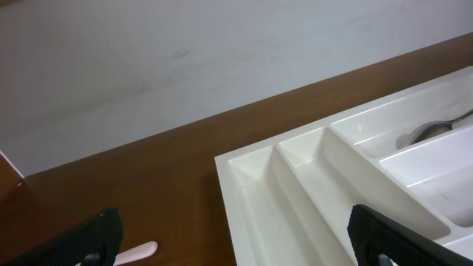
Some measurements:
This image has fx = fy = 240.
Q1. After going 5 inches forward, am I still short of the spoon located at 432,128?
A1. yes

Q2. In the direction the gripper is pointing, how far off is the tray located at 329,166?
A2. 23.0 centimetres

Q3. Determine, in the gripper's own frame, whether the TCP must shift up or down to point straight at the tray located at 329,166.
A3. down

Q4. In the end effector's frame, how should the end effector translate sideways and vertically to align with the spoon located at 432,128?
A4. right by 29.2 centimetres, down by 7.8 centimetres

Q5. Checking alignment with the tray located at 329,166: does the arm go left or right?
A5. right

